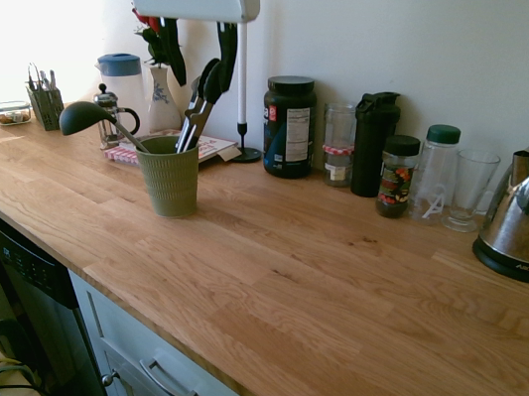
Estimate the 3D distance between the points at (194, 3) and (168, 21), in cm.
6.3
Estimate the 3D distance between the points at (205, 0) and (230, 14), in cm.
4.1
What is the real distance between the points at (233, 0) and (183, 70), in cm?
15.7
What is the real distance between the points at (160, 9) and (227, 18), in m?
0.12
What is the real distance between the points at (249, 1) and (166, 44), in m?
0.16
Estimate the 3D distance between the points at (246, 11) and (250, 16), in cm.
1.0
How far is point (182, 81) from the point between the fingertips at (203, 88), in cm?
4.0
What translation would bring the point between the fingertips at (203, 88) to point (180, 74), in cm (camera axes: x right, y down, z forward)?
-3.8, -2.2, 0.2
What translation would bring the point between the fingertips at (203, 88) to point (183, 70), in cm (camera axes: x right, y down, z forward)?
-3.4, -3.0, 0.5
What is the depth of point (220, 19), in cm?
52.1
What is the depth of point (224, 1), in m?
0.50
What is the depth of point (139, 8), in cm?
57.7
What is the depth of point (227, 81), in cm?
58.5
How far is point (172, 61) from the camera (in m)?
0.61
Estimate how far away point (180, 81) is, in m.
0.62
